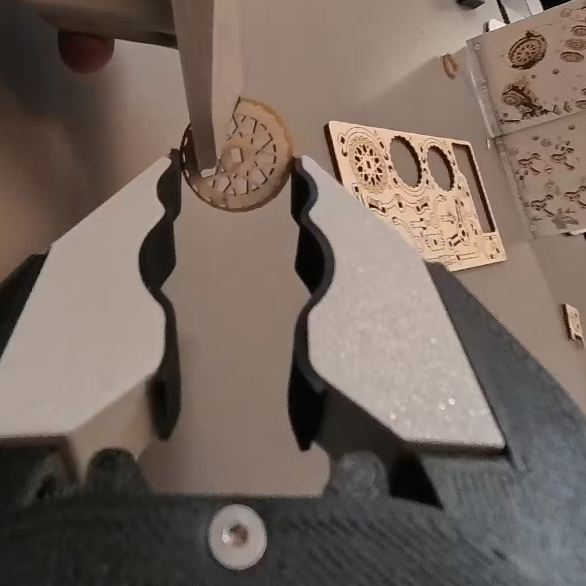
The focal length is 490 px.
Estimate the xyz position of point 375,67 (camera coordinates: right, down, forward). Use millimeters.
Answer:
(52, -148, 300)

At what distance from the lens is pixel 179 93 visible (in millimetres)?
186

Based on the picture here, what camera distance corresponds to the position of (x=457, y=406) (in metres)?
0.074

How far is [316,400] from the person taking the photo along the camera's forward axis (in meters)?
0.077

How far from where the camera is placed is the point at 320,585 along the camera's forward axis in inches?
2.10

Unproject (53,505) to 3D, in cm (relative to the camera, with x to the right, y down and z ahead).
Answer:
(-2.7, 2.2, 5.5)

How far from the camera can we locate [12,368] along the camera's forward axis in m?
0.071

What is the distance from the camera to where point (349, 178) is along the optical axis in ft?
0.836

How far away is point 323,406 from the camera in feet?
0.252

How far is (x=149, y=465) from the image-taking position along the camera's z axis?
15.8cm

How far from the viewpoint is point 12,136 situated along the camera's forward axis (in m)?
0.138
